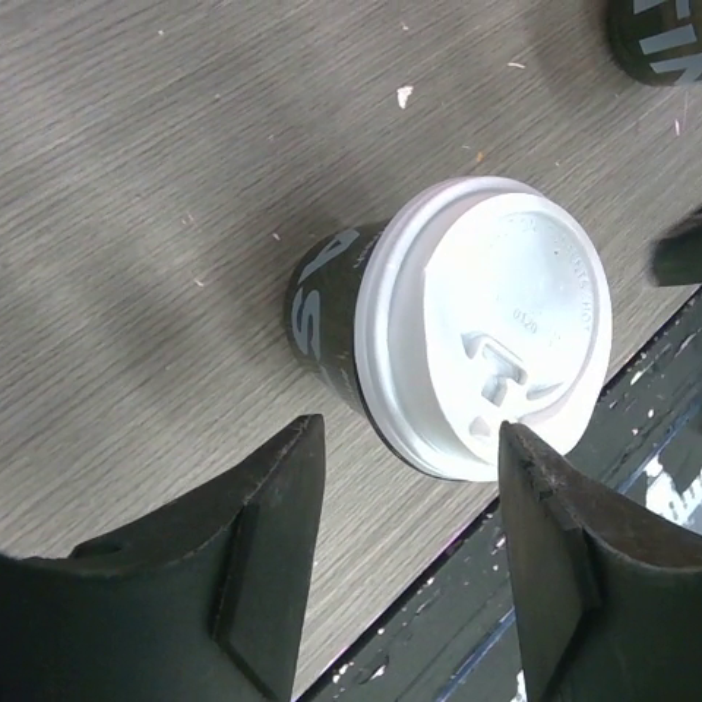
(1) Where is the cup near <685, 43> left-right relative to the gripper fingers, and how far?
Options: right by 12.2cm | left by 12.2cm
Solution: right by 12.2cm
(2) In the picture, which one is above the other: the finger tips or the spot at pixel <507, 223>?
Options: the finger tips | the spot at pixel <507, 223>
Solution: the spot at pixel <507, 223>
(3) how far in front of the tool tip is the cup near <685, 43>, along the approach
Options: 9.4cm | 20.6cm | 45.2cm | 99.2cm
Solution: 20.6cm
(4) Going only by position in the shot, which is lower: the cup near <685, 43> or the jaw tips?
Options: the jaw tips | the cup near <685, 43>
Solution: the jaw tips
